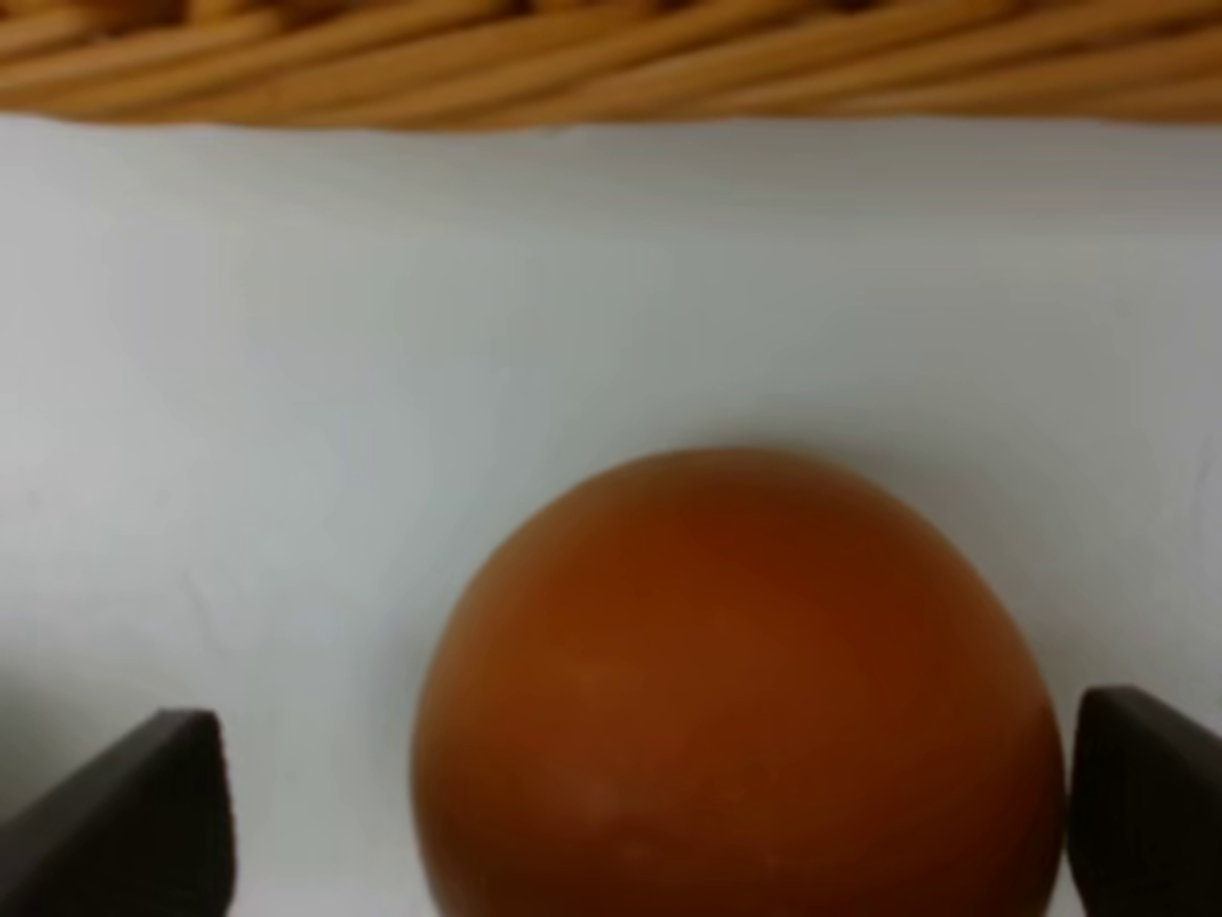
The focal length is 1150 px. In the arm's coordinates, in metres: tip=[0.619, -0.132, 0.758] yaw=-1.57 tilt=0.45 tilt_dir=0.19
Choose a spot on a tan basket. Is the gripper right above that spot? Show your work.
Tan basket: pixel (451, 65)
Going straight down, the gripper lands at: (651, 762)
Error right in the image ≈ -0.017 m
Error up in the image ≈ 0.066 m
Image right, in the arm's axes = (cos(yaw), sin(yaw)) = (cos(-1.57), sin(-1.57)) = (0.001, -1.000)
Image up, in the arm's axes = (-sin(yaw), cos(yaw)) = (1.000, 0.001)
Move = error right · image right + error up · image up = -0.017 · (0.001, -1.000) + 0.066 · (1.000, 0.001) = (0.066, 0.017) m
Goal = tip + move = (0.619, -0.132) + (0.066, 0.017) = (0.685, -0.115) m
Length of the move = √(0.066² + 0.017²) = 0.068 m
Lined up (within 0.02 m)? 0.068 ≥ 0.02, so no
